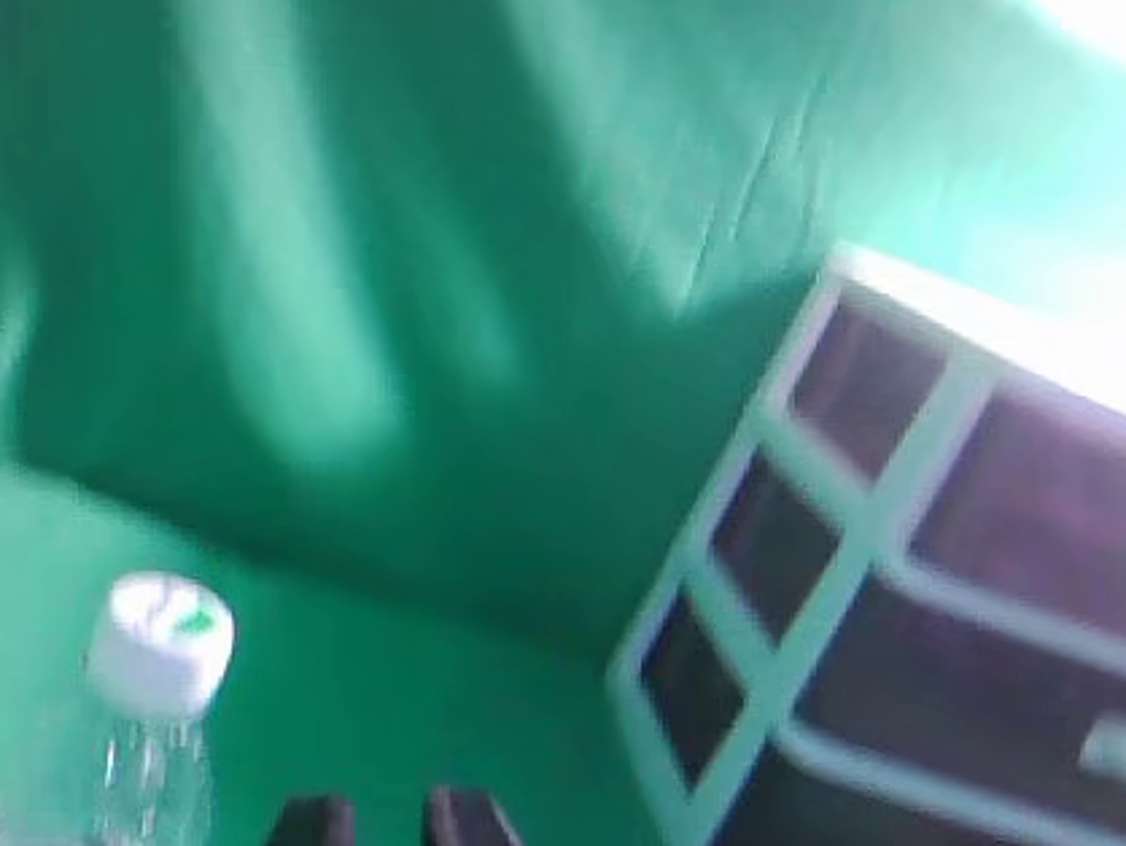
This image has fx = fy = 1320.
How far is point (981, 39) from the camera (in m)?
0.672
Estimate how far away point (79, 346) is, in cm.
73.0
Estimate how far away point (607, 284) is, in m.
0.727
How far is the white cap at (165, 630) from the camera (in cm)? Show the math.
Physical size ≈ 3.5 cm
Edge pixels: (139, 712), (183, 579)
Size in the image = √((183 − 139)² + (712 − 579)²) = 140 px
Distance = focal length × physical size / size in the image = 1320 × 3.5 / 140 = 33.0 cm
